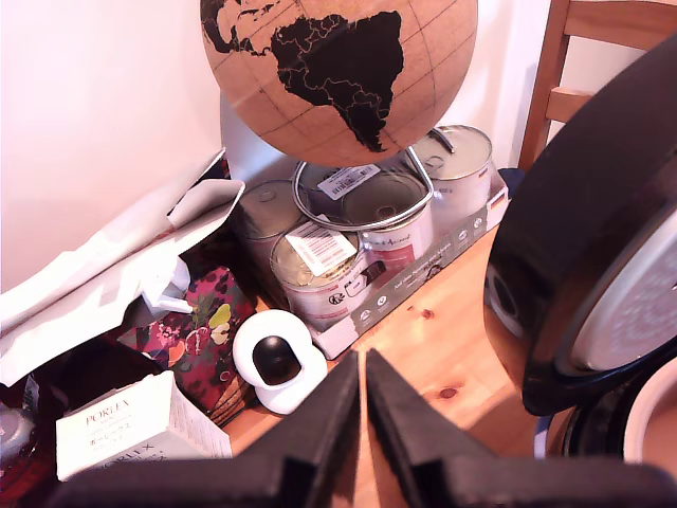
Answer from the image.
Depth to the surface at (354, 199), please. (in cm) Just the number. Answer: 53.5
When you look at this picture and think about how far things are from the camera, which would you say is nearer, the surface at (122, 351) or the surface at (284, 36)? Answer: surface at (284, 36)
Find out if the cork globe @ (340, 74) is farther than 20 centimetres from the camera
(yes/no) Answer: yes
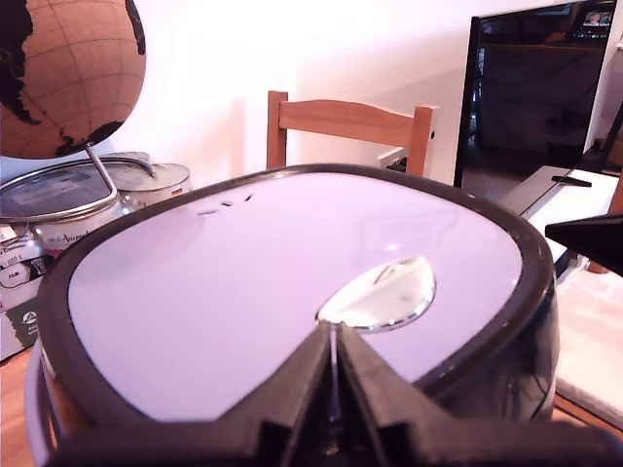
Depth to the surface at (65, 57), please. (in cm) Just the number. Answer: 42.7
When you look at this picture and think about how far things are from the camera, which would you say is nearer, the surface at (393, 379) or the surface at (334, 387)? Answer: surface at (393, 379)
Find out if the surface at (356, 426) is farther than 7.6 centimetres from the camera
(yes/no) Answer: yes
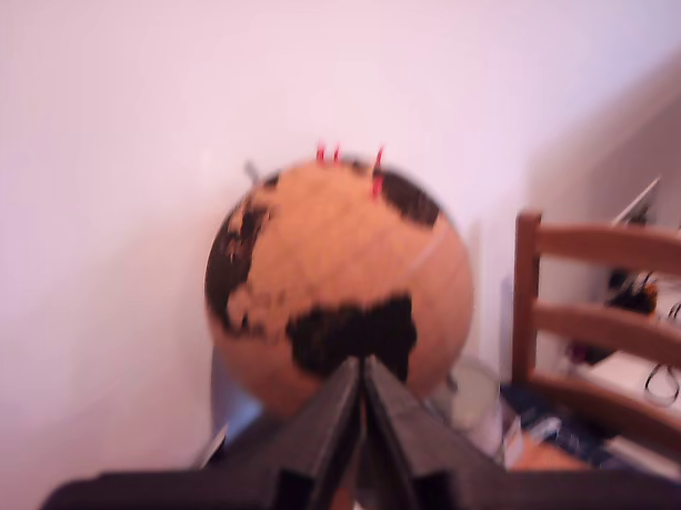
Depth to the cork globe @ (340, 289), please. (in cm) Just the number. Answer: 35.4
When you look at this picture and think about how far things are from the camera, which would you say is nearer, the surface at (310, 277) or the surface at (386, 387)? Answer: surface at (386, 387)
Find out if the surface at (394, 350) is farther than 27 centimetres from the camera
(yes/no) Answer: yes
